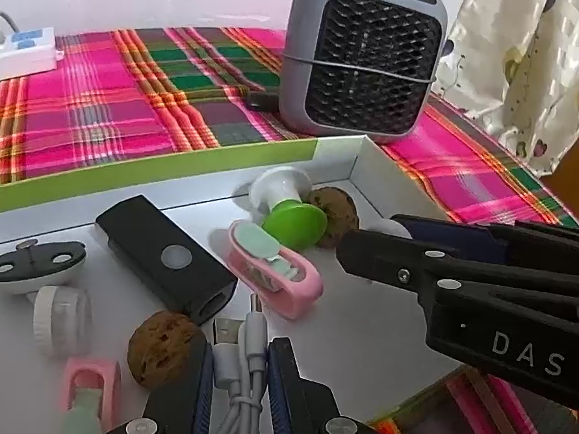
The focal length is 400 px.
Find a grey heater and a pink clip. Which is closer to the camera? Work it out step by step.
Grey heater: pixel (366, 31), depth ≈ 22.6 cm
Pink clip: pixel (290, 295), depth ≈ 16.4 cm
Depths: 16.4 < 22.6
Closer to the camera: pink clip
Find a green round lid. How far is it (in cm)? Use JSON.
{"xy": [294, 225], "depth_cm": 18.4}
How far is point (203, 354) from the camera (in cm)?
10.9
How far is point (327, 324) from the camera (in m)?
0.18
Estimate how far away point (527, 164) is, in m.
0.67
